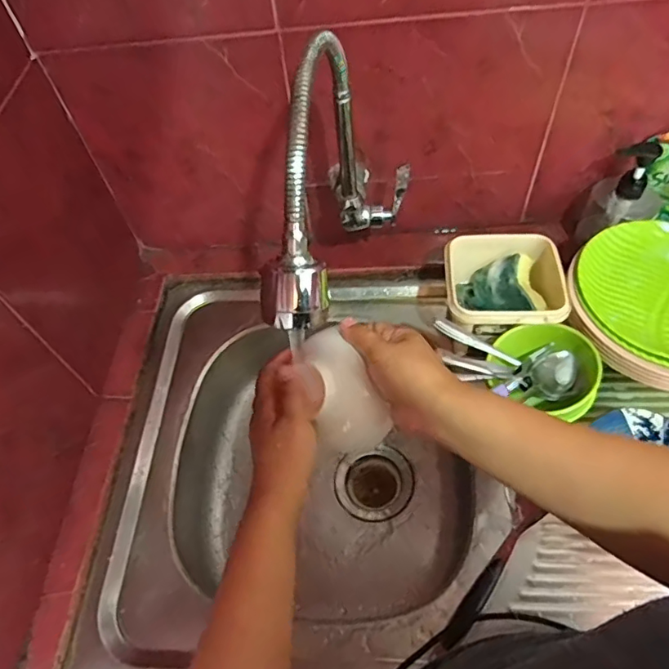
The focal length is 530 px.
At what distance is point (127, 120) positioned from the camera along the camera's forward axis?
1.918 feet

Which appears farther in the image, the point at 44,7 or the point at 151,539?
the point at 151,539

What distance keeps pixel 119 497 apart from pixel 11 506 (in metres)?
0.117

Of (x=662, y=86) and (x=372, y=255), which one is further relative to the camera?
(x=372, y=255)

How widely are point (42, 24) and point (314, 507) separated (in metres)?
0.604

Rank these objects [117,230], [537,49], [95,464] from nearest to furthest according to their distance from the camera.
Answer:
[537,49] → [95,464] → [117,230]

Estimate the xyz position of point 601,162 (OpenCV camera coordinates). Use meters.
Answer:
(0.329, -0.213, 0.649)

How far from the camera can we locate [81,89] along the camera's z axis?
1.809 ft

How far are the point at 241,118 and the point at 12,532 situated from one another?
1.580 feet

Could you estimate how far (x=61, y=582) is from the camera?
536mm

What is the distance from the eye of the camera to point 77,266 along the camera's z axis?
596 mm

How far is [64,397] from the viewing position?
56.9cm

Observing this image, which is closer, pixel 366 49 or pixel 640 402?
pixel 366 49

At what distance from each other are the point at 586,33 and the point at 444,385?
40.3 centimetres

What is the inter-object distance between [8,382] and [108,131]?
0.976 ft

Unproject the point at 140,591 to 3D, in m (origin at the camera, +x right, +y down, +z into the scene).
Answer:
(-0.198, 0.263, 0.542)

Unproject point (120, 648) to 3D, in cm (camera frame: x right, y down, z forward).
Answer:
(-20.5, 30.1, 50.9)

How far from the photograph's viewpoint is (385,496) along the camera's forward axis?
2.456 feet

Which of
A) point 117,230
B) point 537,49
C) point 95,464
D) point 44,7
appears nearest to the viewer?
point 44,7

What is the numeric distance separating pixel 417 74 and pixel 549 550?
0.509 m

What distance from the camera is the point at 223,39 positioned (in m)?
0.520

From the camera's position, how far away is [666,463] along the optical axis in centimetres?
32.5

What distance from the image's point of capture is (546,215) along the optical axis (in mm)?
717
